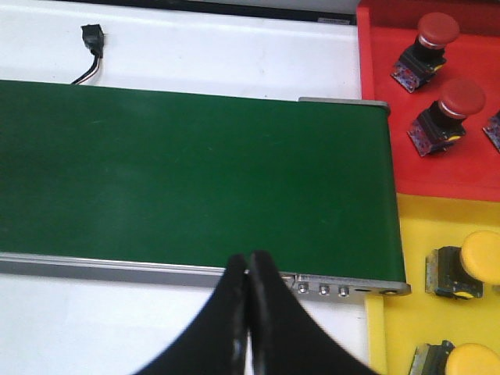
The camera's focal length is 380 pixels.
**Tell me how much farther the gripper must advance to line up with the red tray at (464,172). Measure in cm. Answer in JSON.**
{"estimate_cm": 26.1}

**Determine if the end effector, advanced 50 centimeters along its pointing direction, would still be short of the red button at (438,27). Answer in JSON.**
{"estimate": false}

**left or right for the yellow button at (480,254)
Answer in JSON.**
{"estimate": "right"}

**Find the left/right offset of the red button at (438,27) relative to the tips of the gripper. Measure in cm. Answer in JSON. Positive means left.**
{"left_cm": -17.3}

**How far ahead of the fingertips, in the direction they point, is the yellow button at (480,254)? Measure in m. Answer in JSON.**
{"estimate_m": 0.135}

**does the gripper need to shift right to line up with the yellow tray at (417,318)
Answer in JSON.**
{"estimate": true}

